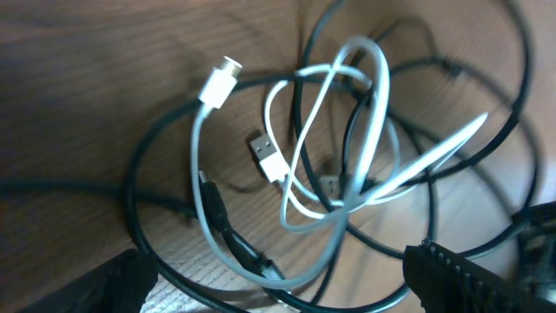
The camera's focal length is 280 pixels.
Input: how far sideways is the plug at [274, 168] from the tool tip
(Unit: mm)
Output: Seen from the wrist camera, the plug at [274, 168] is offset from the fingertips by 3 mm to the left.
Input: Question for the scene: gripper goes 39 mm ahead in its facing direction — is the plug at [274, 168] still beyond it?
Output: Yes
